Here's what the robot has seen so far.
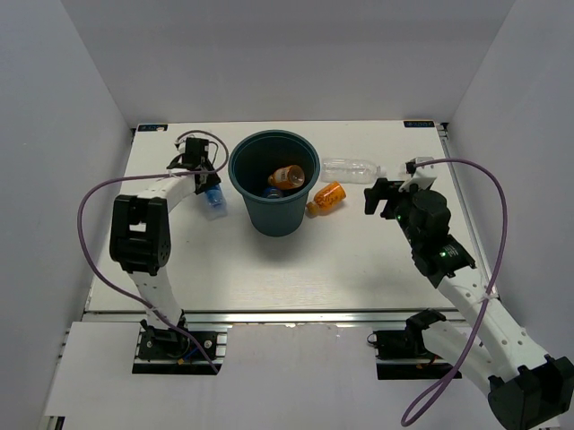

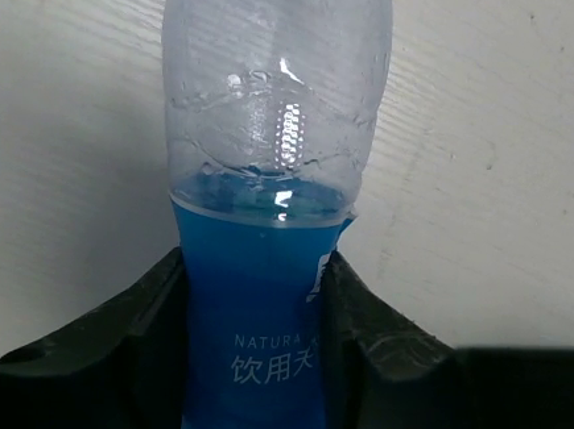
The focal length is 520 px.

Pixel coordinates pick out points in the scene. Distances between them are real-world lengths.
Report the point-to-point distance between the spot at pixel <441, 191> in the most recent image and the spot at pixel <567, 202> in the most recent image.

About 5.9 cm.

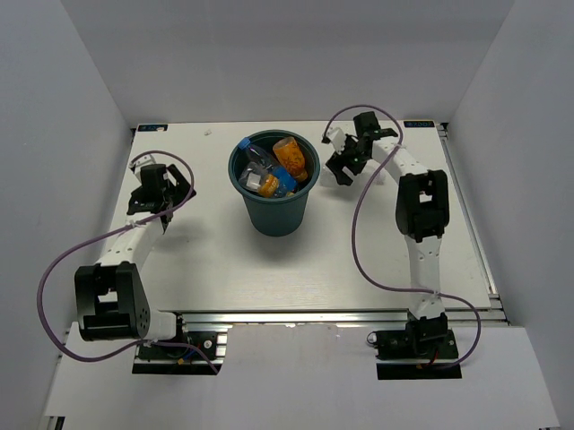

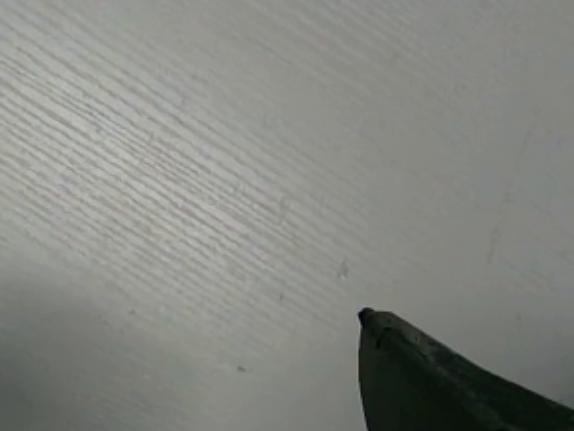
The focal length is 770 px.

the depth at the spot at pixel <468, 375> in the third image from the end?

About 4.1 cm.

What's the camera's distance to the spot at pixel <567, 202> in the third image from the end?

About 22.2 cm.

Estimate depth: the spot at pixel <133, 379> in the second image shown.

About 8.4 cm.

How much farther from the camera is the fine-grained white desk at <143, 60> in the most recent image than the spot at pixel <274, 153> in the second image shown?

11.2 cm.

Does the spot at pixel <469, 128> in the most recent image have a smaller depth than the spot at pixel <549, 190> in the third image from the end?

Nope.

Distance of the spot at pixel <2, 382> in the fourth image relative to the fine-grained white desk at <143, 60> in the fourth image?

About 11.5 cm.

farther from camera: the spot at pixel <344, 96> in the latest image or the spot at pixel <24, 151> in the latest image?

The spot at pixel <344, 96> in the latest image.

